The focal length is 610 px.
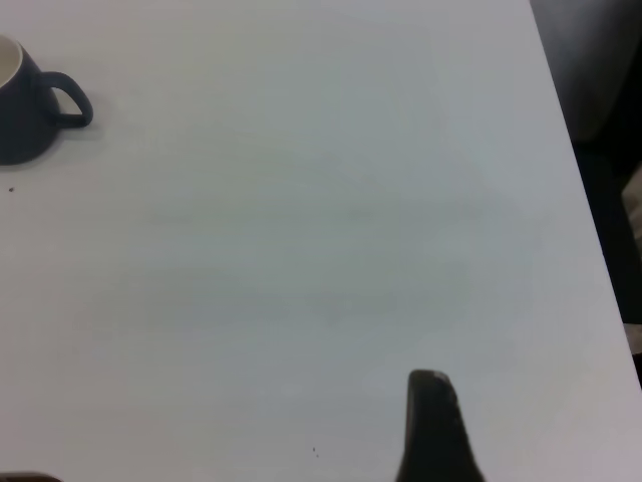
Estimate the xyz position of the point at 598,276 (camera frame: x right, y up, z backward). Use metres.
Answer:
(0.239, -0.026, -0.520)

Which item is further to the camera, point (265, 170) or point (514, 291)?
point (265, 170)

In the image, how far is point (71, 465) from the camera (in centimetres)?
44.0

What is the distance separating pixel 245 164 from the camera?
57.1 cm

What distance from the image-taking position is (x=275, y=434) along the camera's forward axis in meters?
0.452

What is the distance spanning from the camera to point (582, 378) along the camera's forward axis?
476 mm

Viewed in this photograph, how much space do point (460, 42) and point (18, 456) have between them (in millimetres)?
560

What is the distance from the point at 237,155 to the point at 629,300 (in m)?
0.635

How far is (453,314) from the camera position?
1.641 feet

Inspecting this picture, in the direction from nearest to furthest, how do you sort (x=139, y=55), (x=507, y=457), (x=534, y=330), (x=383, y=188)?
1. (x=507, y=457)
2. (x=534, y=330)
3. (x=383, y=188)
4. (x=139, y=55)

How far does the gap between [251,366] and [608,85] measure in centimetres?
105.1

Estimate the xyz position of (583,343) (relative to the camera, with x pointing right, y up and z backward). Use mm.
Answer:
(213, -78, -489)

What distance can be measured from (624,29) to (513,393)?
0.911 m

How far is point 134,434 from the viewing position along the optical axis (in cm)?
45.1

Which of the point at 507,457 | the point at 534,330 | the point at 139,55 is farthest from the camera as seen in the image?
the point at 139,55

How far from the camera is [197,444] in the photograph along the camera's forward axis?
0.448m

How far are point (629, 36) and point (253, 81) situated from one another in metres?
0.834

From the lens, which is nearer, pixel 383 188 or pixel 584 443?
pixel 584 443

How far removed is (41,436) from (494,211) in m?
0.410

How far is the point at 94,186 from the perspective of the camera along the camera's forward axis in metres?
0.556

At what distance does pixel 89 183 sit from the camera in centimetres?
55.7

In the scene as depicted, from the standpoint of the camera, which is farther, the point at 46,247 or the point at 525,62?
the point at 525,62

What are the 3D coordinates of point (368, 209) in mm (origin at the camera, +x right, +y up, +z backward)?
(48, 33, -549)
